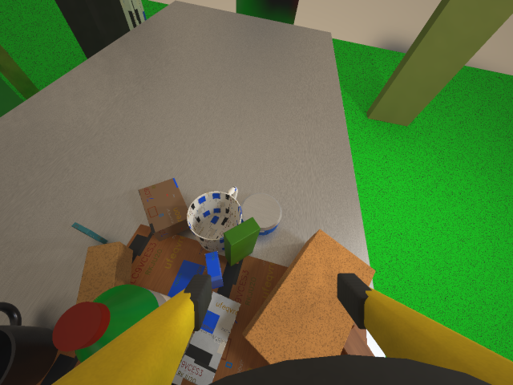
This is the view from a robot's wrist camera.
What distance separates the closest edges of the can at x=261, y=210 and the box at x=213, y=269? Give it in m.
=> 0.08
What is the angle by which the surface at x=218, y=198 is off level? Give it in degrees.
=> 88
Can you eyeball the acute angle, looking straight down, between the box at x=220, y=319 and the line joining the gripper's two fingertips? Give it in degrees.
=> 69
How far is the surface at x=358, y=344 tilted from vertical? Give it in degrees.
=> 90
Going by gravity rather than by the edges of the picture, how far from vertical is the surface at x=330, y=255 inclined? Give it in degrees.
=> 90
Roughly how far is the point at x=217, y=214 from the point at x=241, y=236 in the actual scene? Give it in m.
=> 0.15
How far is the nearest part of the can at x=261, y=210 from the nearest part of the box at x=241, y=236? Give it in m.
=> 0.02
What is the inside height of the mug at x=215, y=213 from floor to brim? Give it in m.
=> 0.08
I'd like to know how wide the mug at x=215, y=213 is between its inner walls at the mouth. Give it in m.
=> 0.08
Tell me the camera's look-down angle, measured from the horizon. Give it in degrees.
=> 56
